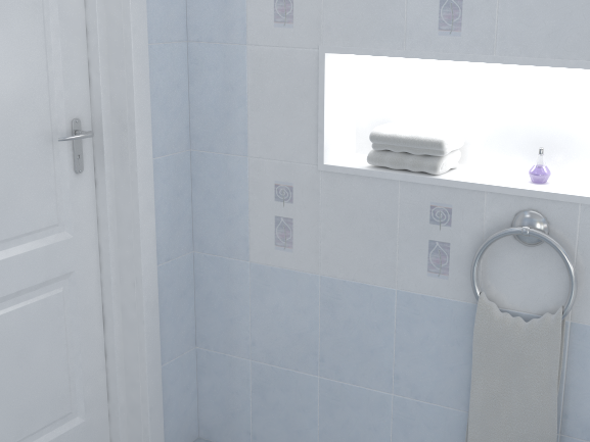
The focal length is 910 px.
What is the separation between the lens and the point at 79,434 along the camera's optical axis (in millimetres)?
2773

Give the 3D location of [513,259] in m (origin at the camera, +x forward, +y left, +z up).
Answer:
(2.39, -0.59, -0.10)

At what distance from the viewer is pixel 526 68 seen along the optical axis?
2455 mm

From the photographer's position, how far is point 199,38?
109 inches

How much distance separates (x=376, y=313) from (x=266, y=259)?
40 cm

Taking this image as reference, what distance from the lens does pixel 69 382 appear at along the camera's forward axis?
2714 mm

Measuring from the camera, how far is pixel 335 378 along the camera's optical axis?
278cm

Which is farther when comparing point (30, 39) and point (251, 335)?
point (251, 335)

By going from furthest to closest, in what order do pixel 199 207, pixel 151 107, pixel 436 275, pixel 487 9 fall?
pixel 199 207 → pixel 151 107 → pixel 436 275 → pixel 487 9

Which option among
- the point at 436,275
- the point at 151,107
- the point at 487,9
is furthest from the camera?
the point at 151,107

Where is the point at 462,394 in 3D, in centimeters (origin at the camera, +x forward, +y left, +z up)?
(256, -48, -50)

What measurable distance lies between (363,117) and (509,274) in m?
0.68

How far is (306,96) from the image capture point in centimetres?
261

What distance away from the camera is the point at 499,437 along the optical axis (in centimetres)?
244

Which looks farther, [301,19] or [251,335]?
[251,335]

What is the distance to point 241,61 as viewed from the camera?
270 centimetres

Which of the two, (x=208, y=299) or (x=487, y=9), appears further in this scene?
(x=208, y=299)

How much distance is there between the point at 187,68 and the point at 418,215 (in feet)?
2.82

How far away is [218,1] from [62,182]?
69cm

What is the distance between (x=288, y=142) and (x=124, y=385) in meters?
0.92

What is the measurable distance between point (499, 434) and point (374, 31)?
1.15 meters

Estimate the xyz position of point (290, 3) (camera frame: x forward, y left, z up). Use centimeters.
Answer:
(257, 1, 61)

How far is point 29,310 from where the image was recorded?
8.34 ft
